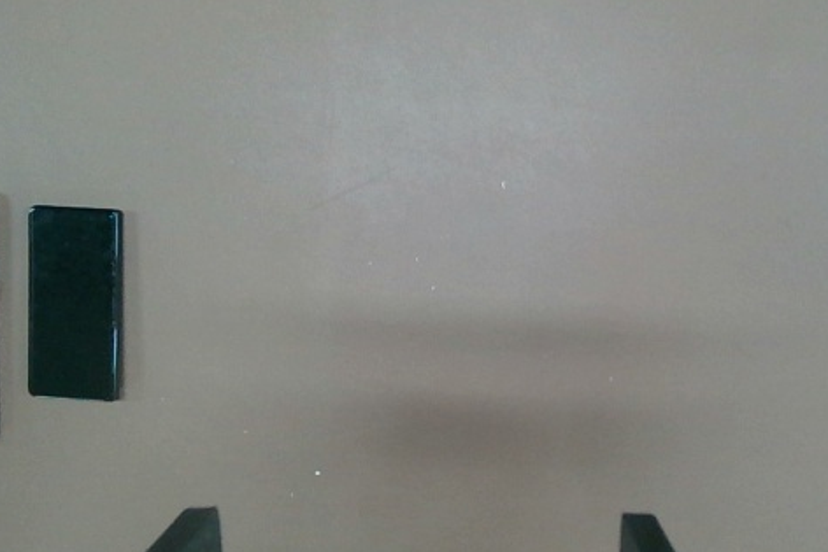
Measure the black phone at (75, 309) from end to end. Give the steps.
True size ≈ 15.6 cm
Opposite edges: (75, 207), (75, 396)
Apparent size = 396 - 207 = 189 px
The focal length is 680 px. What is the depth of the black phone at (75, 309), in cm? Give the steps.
Distance from the camera = focal length × true size / apparent size = 680 × 15.6 / 189 = 56.1 cm
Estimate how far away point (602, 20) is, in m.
0.527
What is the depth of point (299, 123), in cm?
53.7
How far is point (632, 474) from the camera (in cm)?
56.8
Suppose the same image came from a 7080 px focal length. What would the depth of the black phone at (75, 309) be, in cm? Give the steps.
Distance from the camera = focal length × true size / apparent size = 7080 × 15.6 / 189 = 584.4 cm
